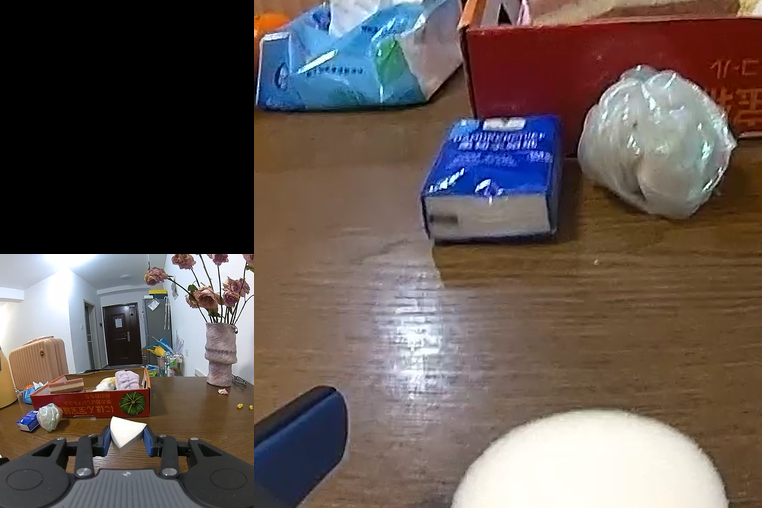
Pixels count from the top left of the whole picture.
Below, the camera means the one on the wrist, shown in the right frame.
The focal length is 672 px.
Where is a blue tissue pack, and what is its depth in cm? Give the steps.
Position in the image: (496, 182)
Edges: (423, 182), (561, 178)
Size in pixels = sqrt((561 - 423)**2 + (182 - 178)**2) = 138 px
Real size ~ 5.7 cm
Distance from the camera = focal length * real size / size in pixels = 672 * 5.7 / 138 = 27.8 cm
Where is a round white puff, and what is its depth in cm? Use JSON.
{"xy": [589, 495], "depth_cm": 13.1}
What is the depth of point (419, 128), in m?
0.390
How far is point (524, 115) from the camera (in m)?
0.327
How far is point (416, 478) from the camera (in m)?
0.181
